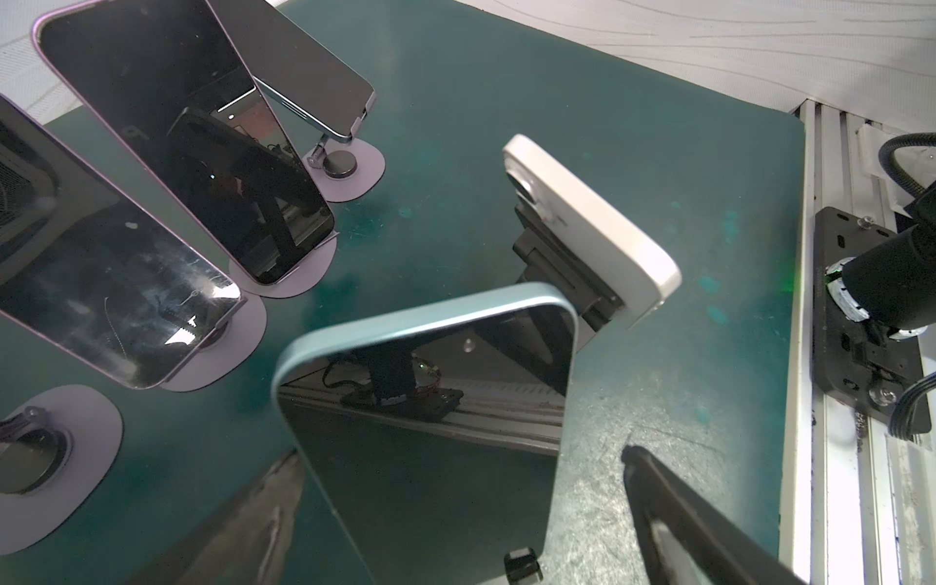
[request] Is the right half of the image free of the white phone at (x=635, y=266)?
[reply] No
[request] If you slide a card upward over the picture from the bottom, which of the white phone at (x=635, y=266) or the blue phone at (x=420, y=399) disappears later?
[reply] The white phone
